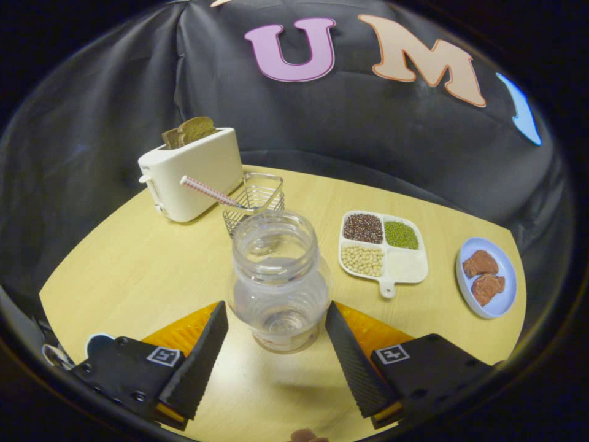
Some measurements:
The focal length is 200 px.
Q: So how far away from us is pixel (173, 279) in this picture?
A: Around 273mm
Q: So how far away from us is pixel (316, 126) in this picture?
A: Around 562mm
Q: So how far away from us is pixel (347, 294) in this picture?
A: Around 249mm
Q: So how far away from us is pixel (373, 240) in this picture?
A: Around 298mm
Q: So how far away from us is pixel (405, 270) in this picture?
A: Around 253mm
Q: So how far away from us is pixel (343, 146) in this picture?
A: Around 565mm
